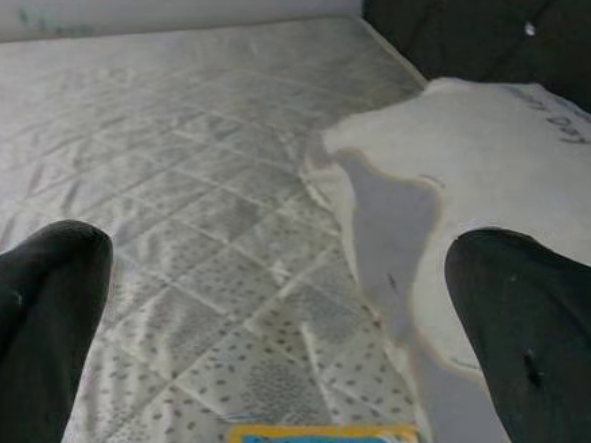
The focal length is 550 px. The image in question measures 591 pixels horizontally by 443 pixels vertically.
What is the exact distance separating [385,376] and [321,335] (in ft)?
0.248

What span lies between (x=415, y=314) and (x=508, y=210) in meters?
0.113

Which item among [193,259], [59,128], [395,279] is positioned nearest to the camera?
[395,279]

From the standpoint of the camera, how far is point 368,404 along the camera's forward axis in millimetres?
508

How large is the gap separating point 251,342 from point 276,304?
0.060m

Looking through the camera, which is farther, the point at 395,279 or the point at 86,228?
the point at 395,279

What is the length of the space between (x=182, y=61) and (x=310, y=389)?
0.859 metres

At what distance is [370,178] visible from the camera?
23.22 inches

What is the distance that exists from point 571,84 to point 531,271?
71.0 cm

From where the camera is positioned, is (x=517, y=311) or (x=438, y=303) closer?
(x=517, y=311)

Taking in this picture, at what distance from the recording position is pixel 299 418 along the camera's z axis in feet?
1.608

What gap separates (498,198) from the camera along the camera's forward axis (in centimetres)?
47.3

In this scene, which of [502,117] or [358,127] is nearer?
[502,117]

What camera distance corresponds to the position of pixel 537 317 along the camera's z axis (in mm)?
78

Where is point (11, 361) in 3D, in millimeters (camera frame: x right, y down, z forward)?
(-33, 17, 62)

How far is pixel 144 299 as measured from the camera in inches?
23.30

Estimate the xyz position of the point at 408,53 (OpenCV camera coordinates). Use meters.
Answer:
(0.228, -0.341, 1.137)

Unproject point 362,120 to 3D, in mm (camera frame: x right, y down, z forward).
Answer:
(83, -125, 694)

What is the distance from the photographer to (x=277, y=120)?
944mm

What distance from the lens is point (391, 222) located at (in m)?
0.542

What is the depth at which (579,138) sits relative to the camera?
52.0 centimetres

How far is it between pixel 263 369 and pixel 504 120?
1.110 ft

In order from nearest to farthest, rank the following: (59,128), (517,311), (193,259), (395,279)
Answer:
1. (517,311)
2. (395,279)
3. (193,259)
4. (59,128)
